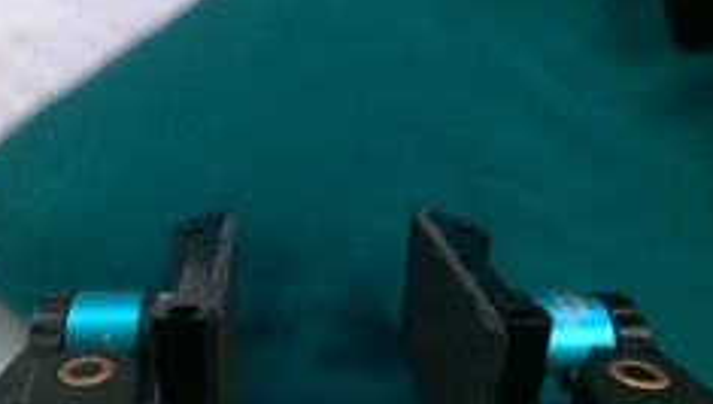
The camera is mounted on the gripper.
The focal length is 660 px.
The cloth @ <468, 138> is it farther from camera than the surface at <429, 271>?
yes

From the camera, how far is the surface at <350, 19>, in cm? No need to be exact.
Depth: 19 cm.

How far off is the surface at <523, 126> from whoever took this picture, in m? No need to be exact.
Its depth is about 0.18 m.

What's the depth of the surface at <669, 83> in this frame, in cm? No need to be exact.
Roughly 20 cm from the viewpoint.

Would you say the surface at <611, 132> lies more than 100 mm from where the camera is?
yes

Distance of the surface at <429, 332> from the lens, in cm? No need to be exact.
Maybe 10 cm.

